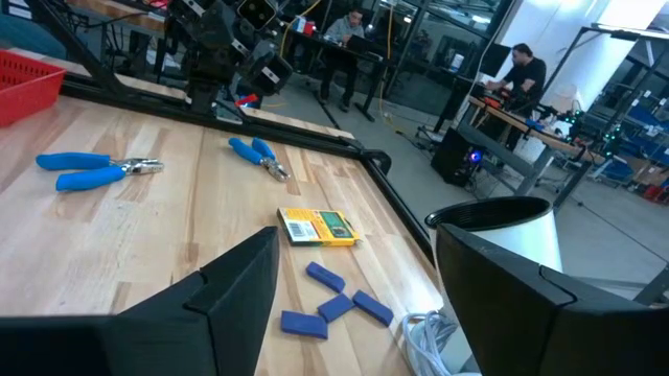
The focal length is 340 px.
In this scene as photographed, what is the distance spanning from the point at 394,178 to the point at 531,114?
1.601m

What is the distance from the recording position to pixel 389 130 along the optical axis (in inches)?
179.12

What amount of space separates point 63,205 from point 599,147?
4106 mm

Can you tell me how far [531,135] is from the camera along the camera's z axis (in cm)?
310.0

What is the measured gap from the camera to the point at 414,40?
477.2 centimetres

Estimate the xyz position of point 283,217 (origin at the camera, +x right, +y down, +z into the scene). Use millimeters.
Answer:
(-69, 46, 482)

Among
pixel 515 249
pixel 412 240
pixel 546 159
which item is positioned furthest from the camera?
pixel 546 159

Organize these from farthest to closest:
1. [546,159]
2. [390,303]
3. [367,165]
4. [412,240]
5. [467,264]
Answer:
[546,159] > [367,165] > [412,240] > [390,303] > [467,264]

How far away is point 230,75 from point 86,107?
24.9 cm

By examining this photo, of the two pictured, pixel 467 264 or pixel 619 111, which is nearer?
pixel 467 264

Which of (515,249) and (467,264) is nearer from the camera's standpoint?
(467,264)

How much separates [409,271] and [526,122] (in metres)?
3.305

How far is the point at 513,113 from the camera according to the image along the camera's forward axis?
138.07 inches

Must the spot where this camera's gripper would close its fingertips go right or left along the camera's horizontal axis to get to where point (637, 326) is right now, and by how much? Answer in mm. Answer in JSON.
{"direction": "right", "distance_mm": 33}

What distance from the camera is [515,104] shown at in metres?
3.553

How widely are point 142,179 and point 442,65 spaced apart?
485.1 centimetres

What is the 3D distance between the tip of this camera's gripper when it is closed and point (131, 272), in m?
0.310

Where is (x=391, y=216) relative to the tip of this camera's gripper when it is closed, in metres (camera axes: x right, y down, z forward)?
(0.097, 0.039, 0.516)

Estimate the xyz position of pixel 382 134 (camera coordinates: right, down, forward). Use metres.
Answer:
(0.623, -0.647, 4.315)

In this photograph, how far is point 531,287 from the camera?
6.8cm

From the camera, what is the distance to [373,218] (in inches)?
23.37

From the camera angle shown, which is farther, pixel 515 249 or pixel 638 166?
pixel 638 166

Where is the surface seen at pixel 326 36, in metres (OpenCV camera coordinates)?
(-0.077, -1.894, 4.307)

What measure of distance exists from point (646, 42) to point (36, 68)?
5.061 metres

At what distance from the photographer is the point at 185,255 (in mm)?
372

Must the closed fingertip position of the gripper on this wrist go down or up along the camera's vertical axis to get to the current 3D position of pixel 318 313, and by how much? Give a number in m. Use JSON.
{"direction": "down", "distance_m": 0.121}

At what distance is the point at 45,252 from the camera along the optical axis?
31.6cm
